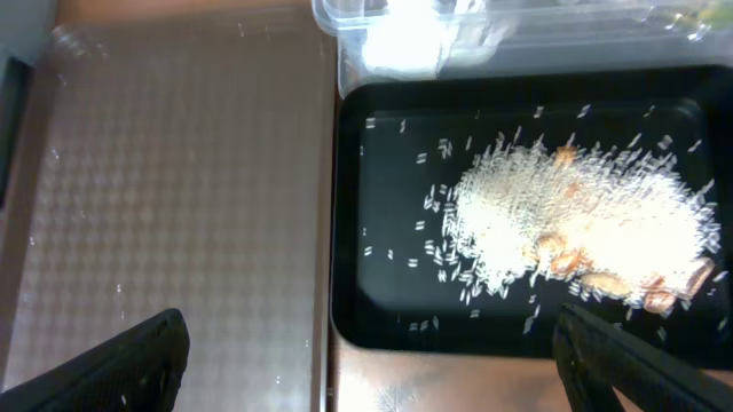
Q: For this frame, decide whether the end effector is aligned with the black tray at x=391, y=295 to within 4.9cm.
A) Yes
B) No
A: B
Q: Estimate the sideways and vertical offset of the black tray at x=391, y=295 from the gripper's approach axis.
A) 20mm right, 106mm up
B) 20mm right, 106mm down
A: B
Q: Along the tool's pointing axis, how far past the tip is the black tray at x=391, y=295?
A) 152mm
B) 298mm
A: A
